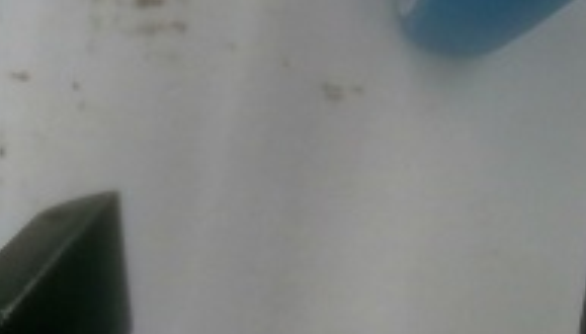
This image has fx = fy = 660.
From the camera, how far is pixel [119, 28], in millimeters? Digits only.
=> 265
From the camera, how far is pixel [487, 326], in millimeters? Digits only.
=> 265
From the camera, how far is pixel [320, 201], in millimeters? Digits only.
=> 265
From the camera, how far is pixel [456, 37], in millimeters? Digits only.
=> 220
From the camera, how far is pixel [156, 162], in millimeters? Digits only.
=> 268
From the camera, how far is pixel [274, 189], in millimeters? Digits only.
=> 266
